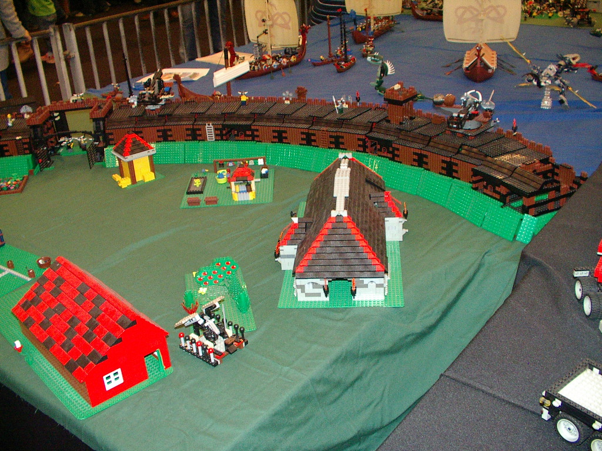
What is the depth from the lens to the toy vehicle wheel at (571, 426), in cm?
83.4
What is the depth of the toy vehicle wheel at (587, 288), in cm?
111.4
